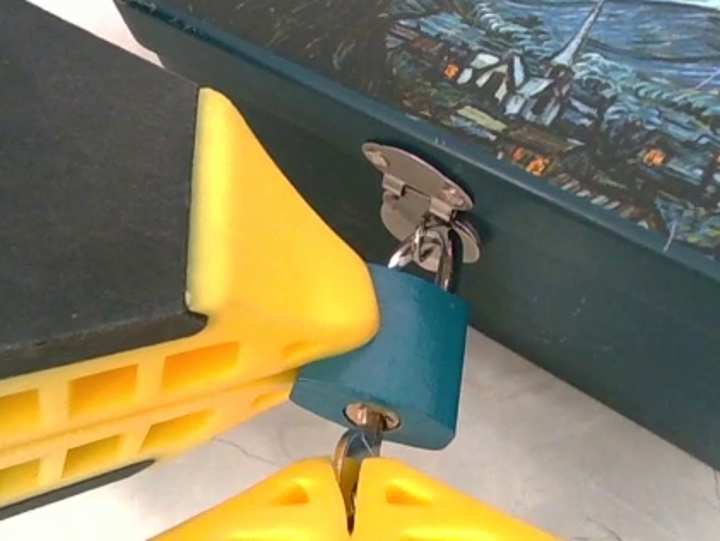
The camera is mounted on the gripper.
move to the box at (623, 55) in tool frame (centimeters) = 4.7 to the right, then 5.1 up, then 5.0 forward
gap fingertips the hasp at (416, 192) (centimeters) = 5.7
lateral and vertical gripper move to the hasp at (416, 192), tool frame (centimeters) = 1.2 to the right, then 2.6 up
